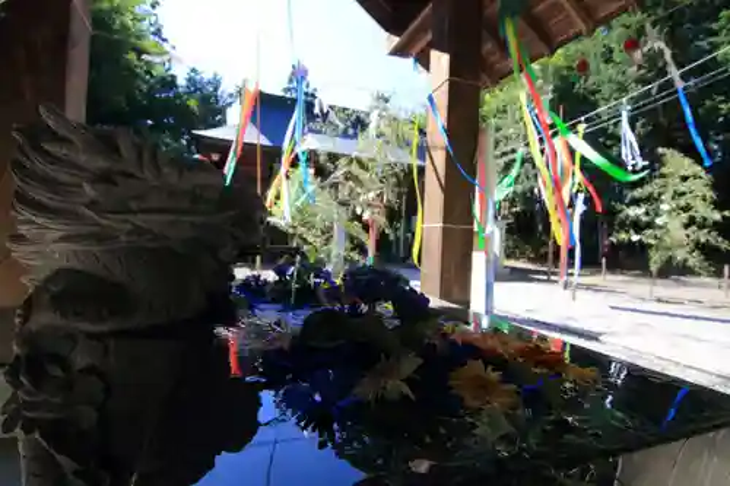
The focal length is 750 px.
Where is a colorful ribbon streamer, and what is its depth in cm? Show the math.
Position in the image: (418, 197)
Edge pixels: (415, 120), (418, 267)
Size in pixels = √((418 - 415)² + (267 - 120)²) = 147 px
Physical size ≈ 90.1 cm
Distance from the camera = focal length × physical size / size in pixels = 750 × 90.1 / 147 = 459.7 cm
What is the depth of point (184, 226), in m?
2.218
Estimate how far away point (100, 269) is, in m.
2.209
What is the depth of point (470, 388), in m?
2.438
